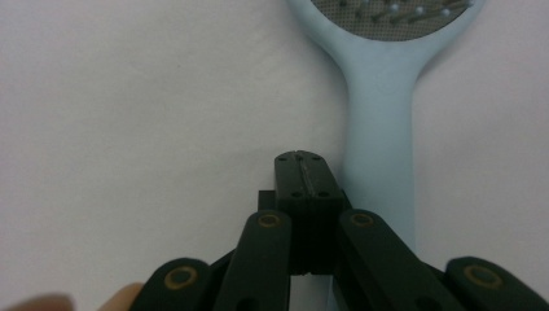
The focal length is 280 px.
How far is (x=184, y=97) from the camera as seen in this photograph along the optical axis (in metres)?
0.12

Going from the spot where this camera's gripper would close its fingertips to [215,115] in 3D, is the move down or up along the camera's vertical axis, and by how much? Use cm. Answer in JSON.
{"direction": "up", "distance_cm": 2.4}

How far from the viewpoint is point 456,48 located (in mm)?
110

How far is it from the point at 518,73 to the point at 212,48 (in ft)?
0.40

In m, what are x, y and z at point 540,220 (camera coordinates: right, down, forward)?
(0.102, 0.025, 0.107)

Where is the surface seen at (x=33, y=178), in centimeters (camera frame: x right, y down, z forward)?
(-10.6, 1.0, 12.2)

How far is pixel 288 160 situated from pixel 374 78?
0.04 metres

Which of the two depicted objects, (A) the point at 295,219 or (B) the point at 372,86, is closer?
(A) the point at 295,219

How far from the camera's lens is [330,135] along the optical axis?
0.11 meters

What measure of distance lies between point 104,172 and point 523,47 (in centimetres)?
17.7

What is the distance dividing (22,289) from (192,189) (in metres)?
0.09

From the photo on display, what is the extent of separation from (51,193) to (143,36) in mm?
79

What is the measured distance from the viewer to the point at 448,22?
97 millimetres

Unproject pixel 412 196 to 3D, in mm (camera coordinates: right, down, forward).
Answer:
(48, 14, 98)

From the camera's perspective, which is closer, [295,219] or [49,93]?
[295,219]

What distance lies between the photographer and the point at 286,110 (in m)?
0.12

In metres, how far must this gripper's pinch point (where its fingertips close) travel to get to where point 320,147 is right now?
0.01

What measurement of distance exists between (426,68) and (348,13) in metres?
0.04

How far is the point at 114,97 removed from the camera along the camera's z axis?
0.12 meters

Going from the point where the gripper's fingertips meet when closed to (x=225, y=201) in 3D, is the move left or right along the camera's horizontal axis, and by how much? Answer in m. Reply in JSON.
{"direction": "left", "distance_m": 0.030}

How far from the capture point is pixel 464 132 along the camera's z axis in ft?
0.36

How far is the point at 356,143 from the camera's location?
0.10 metres

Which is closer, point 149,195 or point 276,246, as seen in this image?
point 276,246

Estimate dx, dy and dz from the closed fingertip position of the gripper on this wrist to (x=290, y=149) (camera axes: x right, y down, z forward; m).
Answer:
(-0.003, -0.010, 0.001)

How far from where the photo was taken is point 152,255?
0.12 metres
